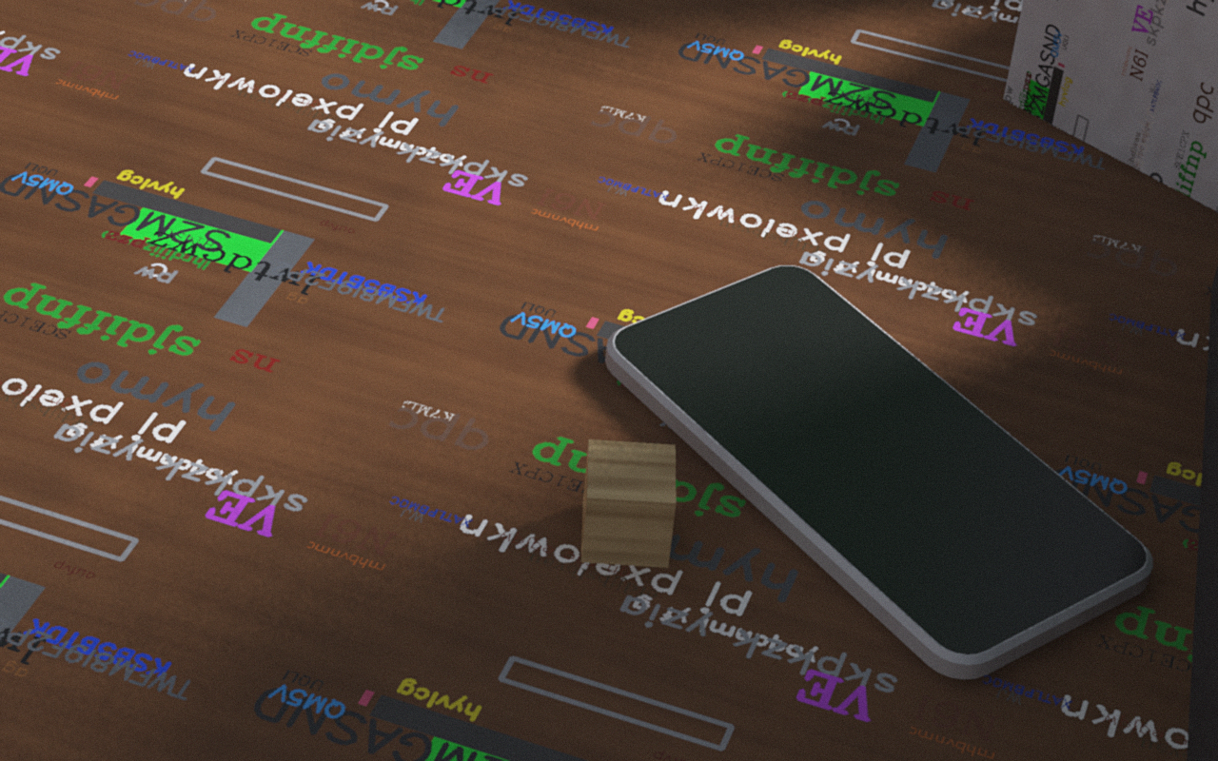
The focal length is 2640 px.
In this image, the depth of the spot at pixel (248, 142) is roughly 79 cm.
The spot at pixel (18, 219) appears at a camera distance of 75 cm.
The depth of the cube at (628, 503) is 65 cm.
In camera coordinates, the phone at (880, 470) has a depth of 68 cm.
